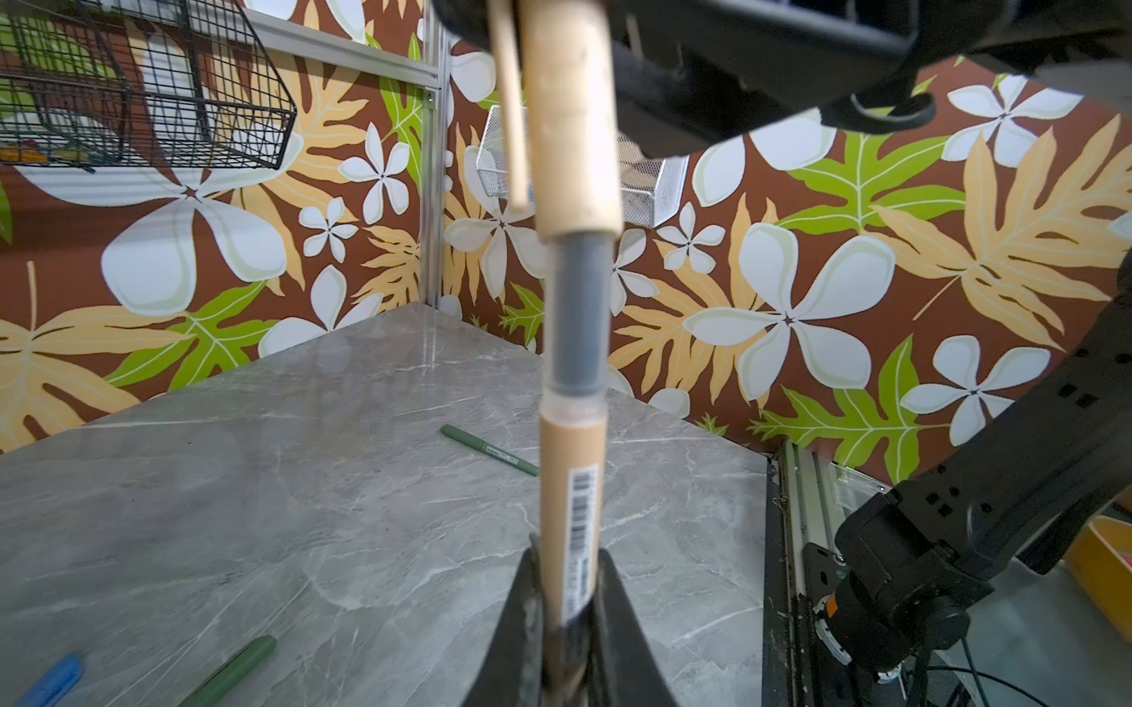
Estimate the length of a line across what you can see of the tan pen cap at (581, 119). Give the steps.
Real size ≈ 1.1 cm
Opposite edges: (527, 124), (616, 116)
Size in pixels = √((616 − 527)² + (124 − 116)²) = 89 px
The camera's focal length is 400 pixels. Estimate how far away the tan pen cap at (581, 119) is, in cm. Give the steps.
Distance from the camera = focal length × real size ÷ size in pixels = 400 × 1.1 ÷ 89 = 4.9 cm
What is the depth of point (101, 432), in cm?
42.1
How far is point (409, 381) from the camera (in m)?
0.598
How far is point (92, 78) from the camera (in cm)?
35.2
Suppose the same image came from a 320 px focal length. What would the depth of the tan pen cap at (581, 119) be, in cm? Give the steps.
Distance from the camera = focal length × real size ÷ size in pixels = 320 × 1.1 ÷ 89 = 4.0 cm
